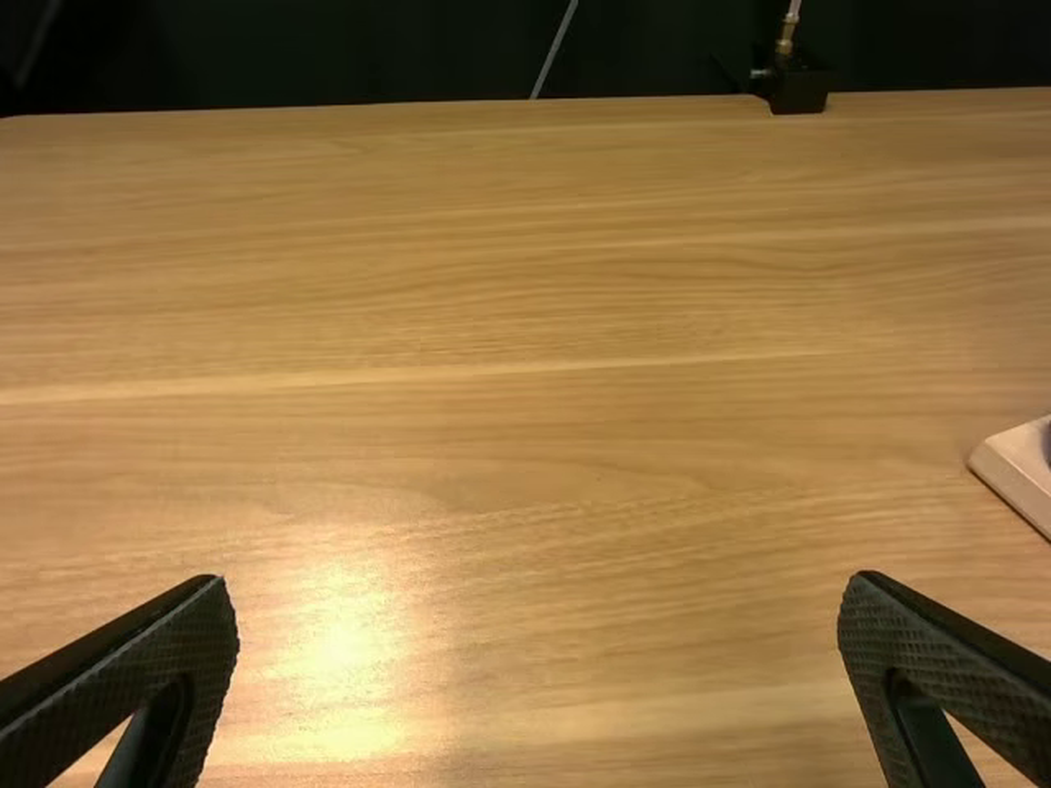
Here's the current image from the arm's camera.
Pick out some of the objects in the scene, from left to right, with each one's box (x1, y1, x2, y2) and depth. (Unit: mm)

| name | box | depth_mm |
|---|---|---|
| light wooden board | [0, 90, 1051, 788] | 276 |
| black clamp | [750, 48, 834, 115] | 528 |

